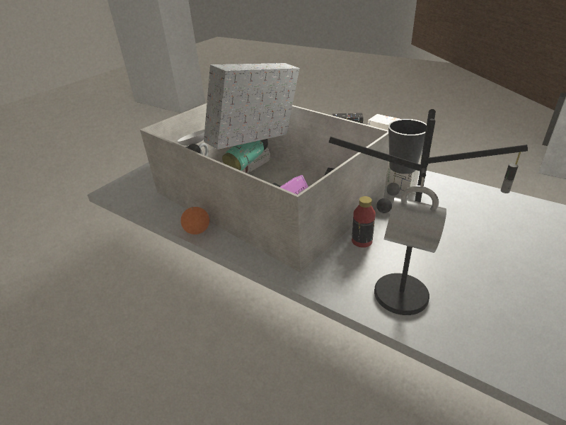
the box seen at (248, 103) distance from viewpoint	107 cm
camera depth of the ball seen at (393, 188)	119 cm
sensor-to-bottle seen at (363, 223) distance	98 cm
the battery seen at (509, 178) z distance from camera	65 cm
